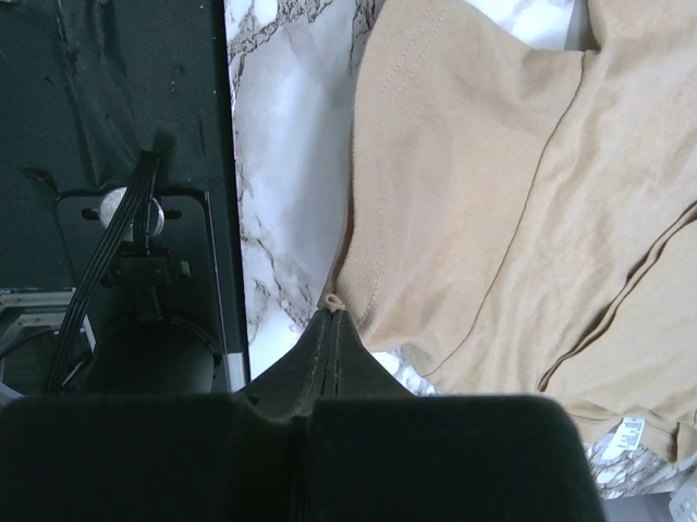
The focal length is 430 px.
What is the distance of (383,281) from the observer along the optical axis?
8.88 inches

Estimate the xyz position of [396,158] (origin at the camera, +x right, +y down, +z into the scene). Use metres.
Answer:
(0.023, -0.052, 0.213)

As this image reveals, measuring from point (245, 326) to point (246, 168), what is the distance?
0.102m

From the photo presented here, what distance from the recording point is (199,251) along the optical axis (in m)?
0.229

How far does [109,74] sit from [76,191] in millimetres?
59

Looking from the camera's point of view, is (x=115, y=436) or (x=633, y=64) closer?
(x=115, y=436)

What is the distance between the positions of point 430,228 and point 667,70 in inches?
5.64

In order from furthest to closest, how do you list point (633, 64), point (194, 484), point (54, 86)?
1. point (633, 64)
2. point (54, 86)
3. point (194, 484)

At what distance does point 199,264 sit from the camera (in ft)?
0.765

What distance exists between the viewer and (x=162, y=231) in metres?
0.220

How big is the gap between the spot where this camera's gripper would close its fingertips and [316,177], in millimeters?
97

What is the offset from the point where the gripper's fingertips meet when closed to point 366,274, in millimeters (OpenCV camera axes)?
(13, -14, 61)

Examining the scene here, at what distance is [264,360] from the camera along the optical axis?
0.915 ft

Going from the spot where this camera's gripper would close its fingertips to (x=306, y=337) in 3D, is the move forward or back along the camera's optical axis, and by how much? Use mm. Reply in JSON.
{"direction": "back", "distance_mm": 31}

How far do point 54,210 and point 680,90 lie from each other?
0.325m

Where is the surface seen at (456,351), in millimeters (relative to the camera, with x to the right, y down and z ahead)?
(71, 60, 287)

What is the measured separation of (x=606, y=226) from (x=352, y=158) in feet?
0.544

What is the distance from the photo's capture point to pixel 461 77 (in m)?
0.201

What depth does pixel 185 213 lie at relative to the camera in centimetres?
21.7

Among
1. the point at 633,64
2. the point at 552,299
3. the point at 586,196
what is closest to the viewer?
the point at 633,64

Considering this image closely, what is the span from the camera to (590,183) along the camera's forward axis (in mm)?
241

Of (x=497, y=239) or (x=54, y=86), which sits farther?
(x=497, y=239)

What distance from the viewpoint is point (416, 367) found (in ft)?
0.958

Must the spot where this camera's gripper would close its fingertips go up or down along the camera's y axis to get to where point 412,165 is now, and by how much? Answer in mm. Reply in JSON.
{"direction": "up", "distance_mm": 69}

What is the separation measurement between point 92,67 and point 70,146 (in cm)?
3.7

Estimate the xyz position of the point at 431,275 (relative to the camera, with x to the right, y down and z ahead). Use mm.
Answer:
(48, 7, 254)
